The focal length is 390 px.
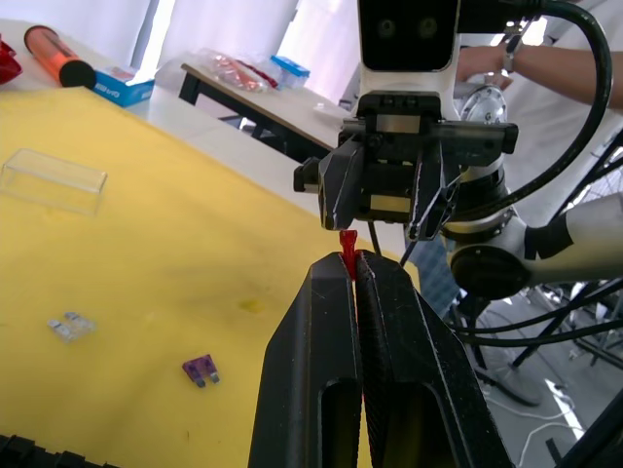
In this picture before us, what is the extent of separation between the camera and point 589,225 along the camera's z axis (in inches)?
11.74

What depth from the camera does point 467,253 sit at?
33.1cm

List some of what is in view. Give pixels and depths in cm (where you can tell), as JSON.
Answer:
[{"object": "clear cover", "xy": [54, 181]}, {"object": "pale grey fuse", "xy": [72, 324], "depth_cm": 21.9}]

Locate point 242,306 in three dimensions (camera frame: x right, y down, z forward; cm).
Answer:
(-5.3, 6.1, 30.1)

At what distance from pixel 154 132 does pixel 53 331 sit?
1.236ft

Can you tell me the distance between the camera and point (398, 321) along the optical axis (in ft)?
0.220

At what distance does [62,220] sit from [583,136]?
349 millimetres

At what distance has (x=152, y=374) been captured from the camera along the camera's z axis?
216 millimetres

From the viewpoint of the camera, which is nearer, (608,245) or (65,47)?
(608,245)

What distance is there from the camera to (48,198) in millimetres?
302

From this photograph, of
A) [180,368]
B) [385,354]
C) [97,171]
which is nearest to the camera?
[385,354]

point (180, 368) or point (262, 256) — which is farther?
point (262, 256)

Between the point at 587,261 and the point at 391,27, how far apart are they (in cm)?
25.4

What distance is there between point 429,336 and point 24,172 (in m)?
0.362

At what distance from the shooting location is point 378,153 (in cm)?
17.9

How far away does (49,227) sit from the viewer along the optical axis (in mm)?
278

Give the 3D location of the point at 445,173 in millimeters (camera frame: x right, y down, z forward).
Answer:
(59, -25, 167)

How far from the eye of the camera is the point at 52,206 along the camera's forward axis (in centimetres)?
29.8
